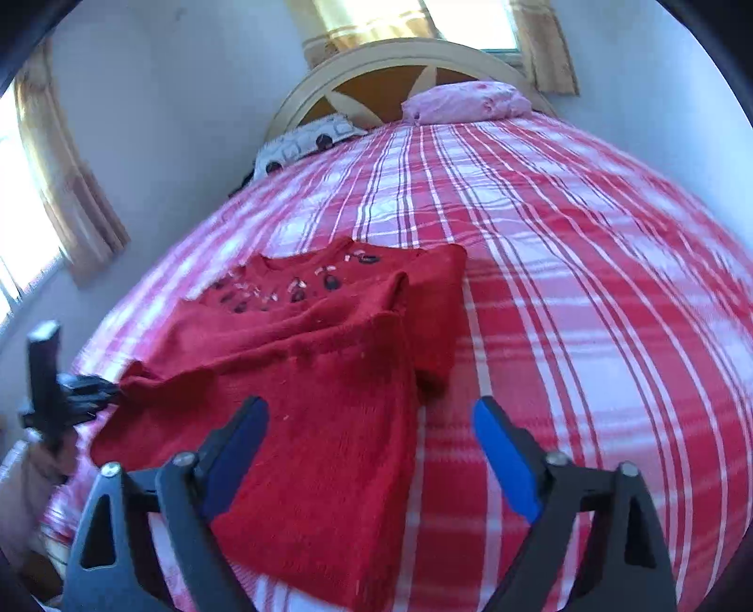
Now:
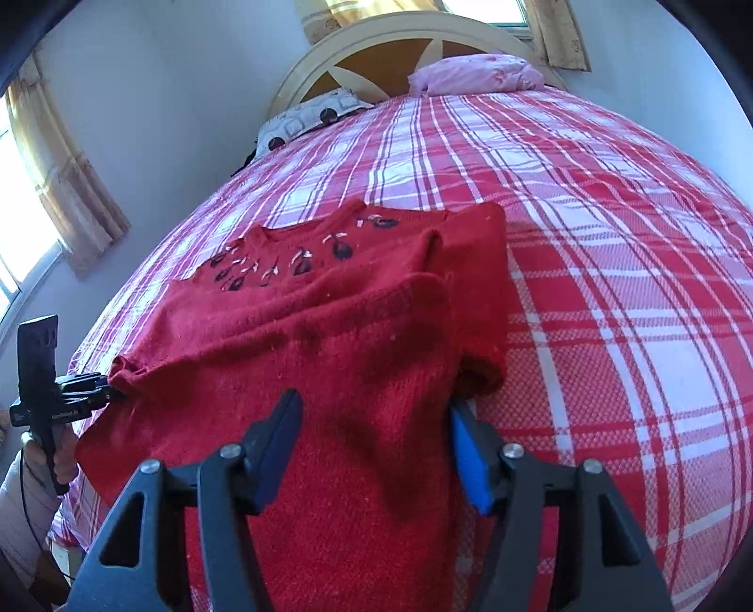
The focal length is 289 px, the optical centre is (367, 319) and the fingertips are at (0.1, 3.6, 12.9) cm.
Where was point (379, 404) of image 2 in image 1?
[354, 410]
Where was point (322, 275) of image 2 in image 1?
[313, 304]
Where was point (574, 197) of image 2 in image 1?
[535, 233]
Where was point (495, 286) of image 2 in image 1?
[447, 318]
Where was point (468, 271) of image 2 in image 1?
[426, 305]
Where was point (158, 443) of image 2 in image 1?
[168, 442]
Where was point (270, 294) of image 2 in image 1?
[270, 318]
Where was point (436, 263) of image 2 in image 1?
[402, 298]
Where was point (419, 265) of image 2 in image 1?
[387, 302]
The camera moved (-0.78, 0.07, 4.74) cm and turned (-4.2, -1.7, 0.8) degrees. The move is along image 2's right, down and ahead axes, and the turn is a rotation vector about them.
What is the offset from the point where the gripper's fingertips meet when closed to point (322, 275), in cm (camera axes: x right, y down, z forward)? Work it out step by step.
Match in image 1: (313, 304)
Lens distortion: small
Without the rotation = (313, 304) rotated by (4.2, 1.7, -0.8) degrees = (321, 283)
Disparity in y = 283 - 275 = 8 px, too small to triangulate
Estimated depth ≈ 21.2 cm
Right of the camera = (x - centre x) × depth / focal length = (322 - 367) × 21.2 / 289 = -3.3 cm
Down from the camera = (y - centre y) × depth / focal length = (275 - 319) × 21.2 / 289 = -3.2 cm
From the fingertips = (right, down, depth) - fingertips = (-3.3, -3.2, 21.2) - (0.1, 3.6, 12.9) = (-3.4, -6.8, 8.3) cm
Between the fingers? no
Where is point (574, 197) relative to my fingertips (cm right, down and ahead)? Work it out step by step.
Match in image 1: (535, 233)
Lens distortion: too large to triangulate
Estimated depth ≈ 19.3 cm
Right of the camera ≈ 18.7 cm
Down from the camera ≈ -11.0 cm
From the fingertips = (right, down, depth) - fingertips = (18.7, -11.0, 19.3) - (0.1, 3.6, 12.9) = (18.6, -14.6, 6.4) cm
Between the fingers? no
